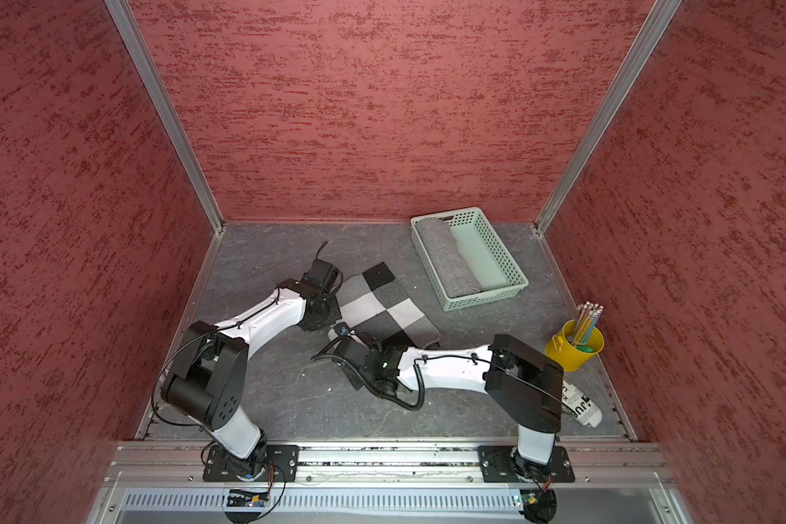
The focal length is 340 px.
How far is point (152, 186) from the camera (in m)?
0.894
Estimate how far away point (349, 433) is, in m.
0.801
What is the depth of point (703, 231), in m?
0.675
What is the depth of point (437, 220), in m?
1.144
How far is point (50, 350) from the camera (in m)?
0.603
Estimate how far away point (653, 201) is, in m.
0.796
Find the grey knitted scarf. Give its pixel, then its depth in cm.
(438, 236), 108.8 cm
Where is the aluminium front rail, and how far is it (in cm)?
(183, 464), 76.9 cm
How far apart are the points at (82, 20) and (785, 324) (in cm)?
136.8
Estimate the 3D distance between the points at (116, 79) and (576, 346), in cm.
125.2
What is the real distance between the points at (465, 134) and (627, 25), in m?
0.417
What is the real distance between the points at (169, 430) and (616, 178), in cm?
129.6
